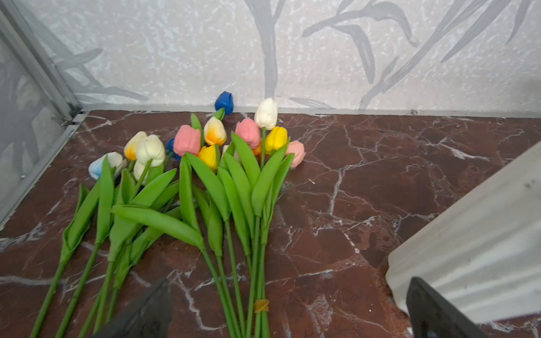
Input: Who's closer to the camera, the spot at (x=326, y=209) or the spot at (x=511, y=80)?
1: the spot at (x=511, y=80) 2: the spot at (x=326, y=209)
Output: 2
Input: How far would I have to move to get from the spot at (x=437, y=281) to the spot at (x=22, y=327) in a straight line?
1: 39.4 cm 2: 69.9 cm
Output: 1
Input: Please compare the spot at (x=239, y=102) and the spot at (x=437, y=281) and say which is nearer to the camera.
1: the spot at (x=239, y=102) 2: the spot at (x=437, y=281)
Output: 2
